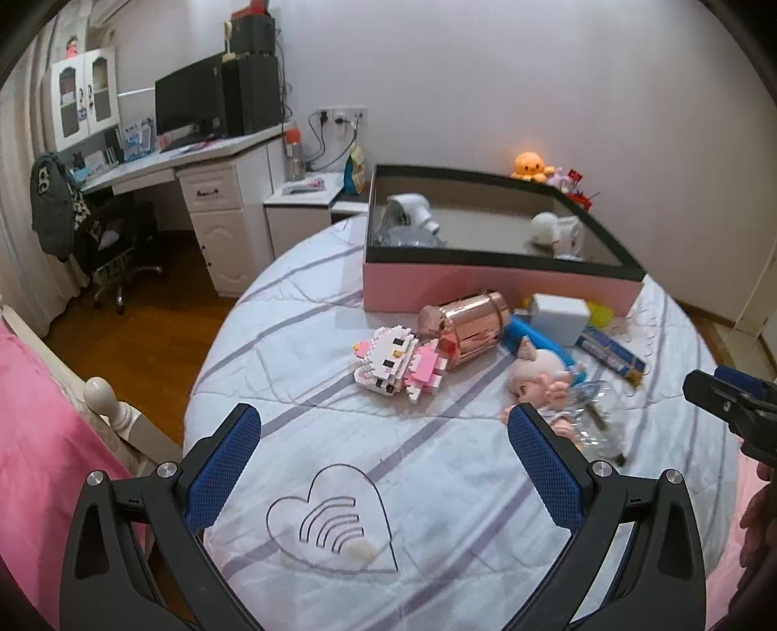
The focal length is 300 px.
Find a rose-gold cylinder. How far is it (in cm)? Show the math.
Pixel: (466, 330)
Edge pixels: (453, 300), (481, 354)
Apparent span = √((481 - 453)² + (354 - 300)²) = 61 px
Actual span ≈ 4.1 cm
Distance from the camera = focal length · actual span / apparent span = 300 · 4.1 / 61 = 20.2 cm
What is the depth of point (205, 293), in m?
1.364
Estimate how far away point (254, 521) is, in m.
0.119
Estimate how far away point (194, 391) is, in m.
0.182
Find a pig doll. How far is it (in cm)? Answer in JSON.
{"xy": [539, 376], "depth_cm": 15.9}
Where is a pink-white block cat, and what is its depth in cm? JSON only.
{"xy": [396, 362], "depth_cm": 17.4}
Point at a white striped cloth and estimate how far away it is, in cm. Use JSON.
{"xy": [437, 486], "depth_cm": 14.0}
